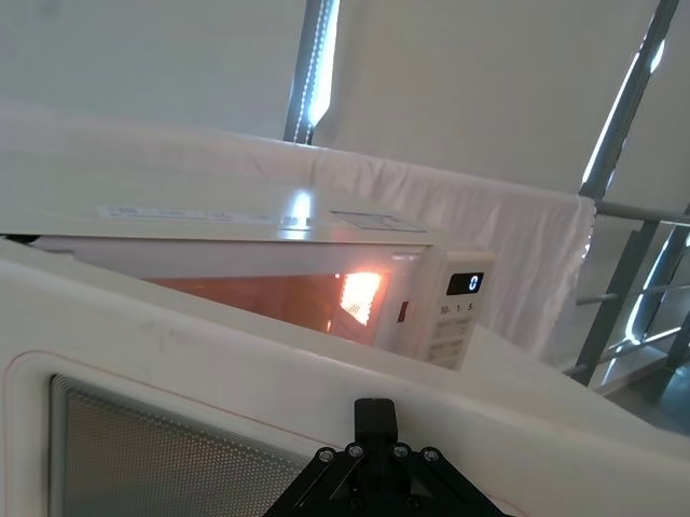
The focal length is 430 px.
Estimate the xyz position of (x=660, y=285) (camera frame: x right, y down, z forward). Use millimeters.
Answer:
(1666, 146, 2262)

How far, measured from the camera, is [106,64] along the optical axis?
67.7 centimetres

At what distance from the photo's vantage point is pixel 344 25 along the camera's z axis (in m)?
0.849

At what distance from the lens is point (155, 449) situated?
186 millimetres

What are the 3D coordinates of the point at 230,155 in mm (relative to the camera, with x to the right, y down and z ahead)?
(-164, -143, 592)

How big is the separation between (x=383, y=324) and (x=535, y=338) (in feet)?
3.467

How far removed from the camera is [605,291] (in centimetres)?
185.0

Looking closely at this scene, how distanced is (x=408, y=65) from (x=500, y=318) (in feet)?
2.278

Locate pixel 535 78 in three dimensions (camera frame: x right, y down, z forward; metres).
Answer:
(0.533, -0.516, 1.210)

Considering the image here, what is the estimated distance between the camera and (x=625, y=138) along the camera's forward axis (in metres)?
1.609

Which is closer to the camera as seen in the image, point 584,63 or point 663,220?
point 584,63

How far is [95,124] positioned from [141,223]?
29.3 centimetres

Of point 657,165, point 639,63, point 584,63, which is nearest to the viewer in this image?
point 584,63

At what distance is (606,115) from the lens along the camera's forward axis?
4.895 feet

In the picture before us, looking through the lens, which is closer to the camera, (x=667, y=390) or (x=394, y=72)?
(x=394, y=72)

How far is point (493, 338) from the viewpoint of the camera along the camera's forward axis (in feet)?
2.867

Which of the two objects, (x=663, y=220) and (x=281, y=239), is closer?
(x=281, y=239)

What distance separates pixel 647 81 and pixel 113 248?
187.5cm

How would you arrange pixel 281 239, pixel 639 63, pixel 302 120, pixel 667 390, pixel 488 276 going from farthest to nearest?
pixel 667 390, pixel 639 63, pixel 302 120, pixel 488 276, pixel 281 239

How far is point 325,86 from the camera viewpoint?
876 millimetres

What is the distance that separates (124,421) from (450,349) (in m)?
0.347

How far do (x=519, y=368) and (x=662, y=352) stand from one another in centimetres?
261.1

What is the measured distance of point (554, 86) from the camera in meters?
1.277
